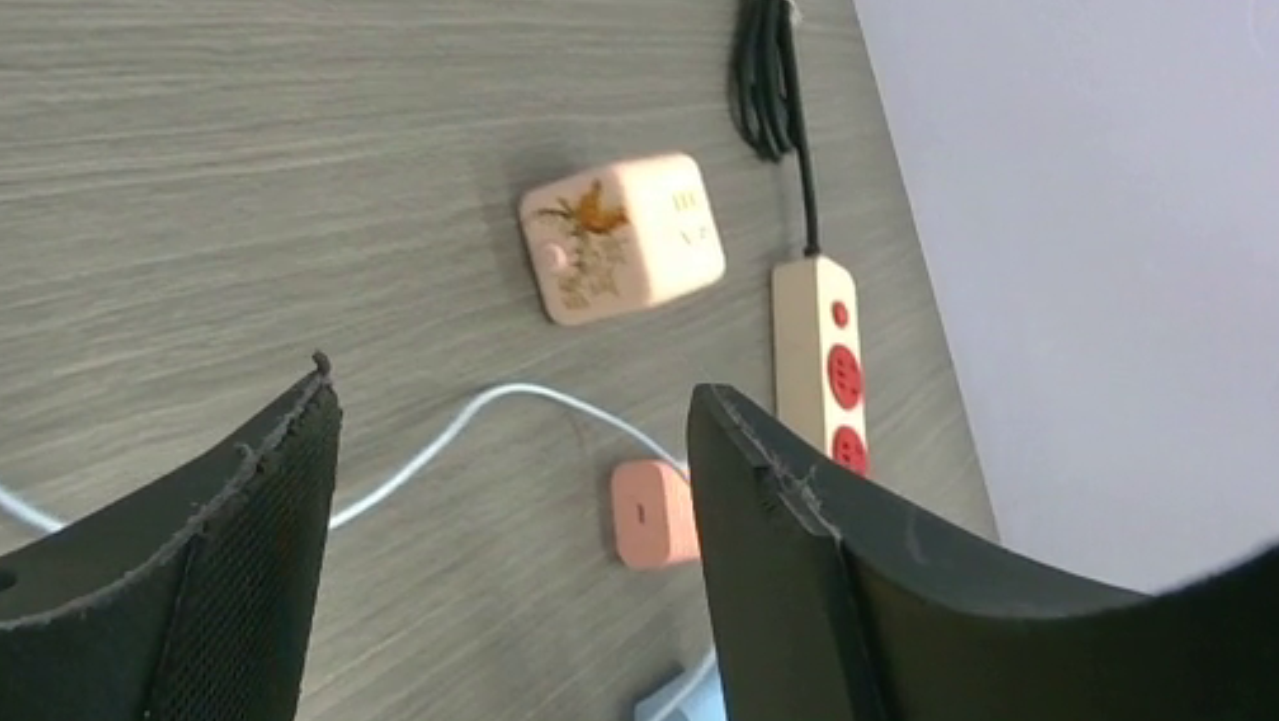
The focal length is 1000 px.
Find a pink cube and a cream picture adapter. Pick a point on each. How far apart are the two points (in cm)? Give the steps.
Pink cube: pixel (653, 514), depth ≈ 40.4 cm
Cream picture adapter: pixel (620, 237), depth ≈ 37.9 cm
Difference across the image ≈ 11.2 cm
Depth difference = 40.4 − 37.9 = 2.5 cm
Distance = √(difference across the image² + depth difference²) = √(11.2² + 2.5²) = 11.5 cm
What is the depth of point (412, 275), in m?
0.36
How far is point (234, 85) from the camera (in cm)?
32.2
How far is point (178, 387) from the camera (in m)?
0.28
